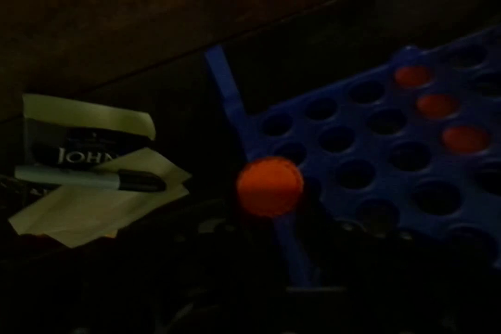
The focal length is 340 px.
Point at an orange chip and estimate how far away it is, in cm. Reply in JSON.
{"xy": [270, 186], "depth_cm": 15.5}
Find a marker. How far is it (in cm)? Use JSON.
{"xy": [68, 177], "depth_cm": 30.3}
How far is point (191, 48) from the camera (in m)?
0.274
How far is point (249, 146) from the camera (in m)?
0.263
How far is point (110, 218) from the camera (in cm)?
39.6
